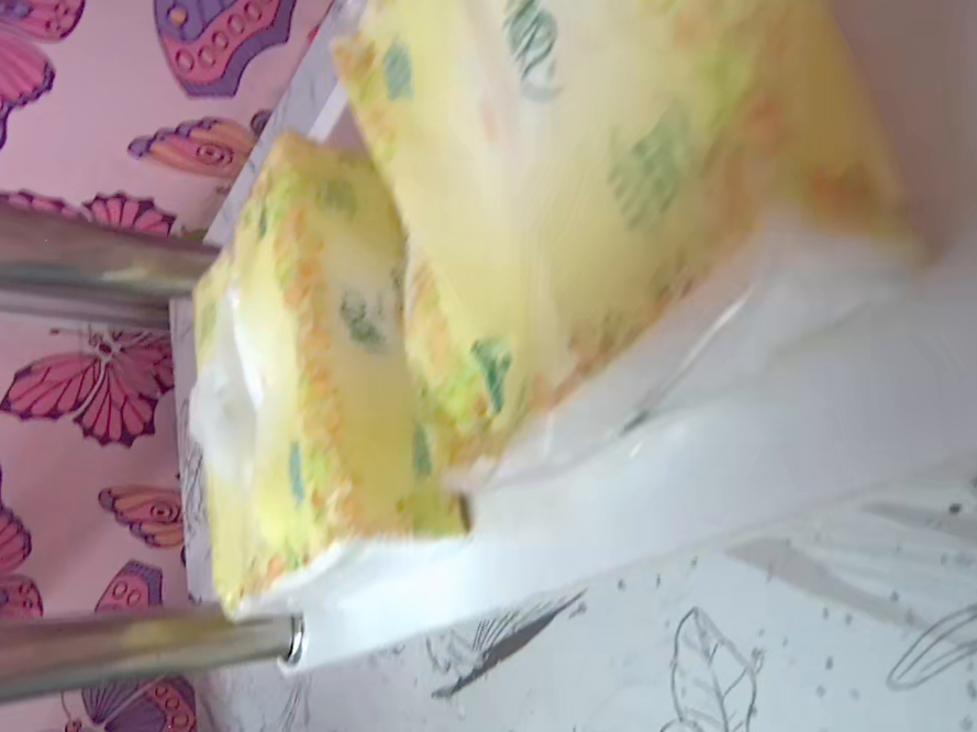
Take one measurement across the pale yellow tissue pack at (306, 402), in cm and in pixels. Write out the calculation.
Actual span ≈ 11.9 cm
Edge pixels: (259, 177), (339, 553)
Span in the image = sqrt((339 - 259)^2 + (553 - 177)^2) = 384 px
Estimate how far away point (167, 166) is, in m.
0.62
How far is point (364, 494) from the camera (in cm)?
19.6
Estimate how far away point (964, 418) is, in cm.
11.3
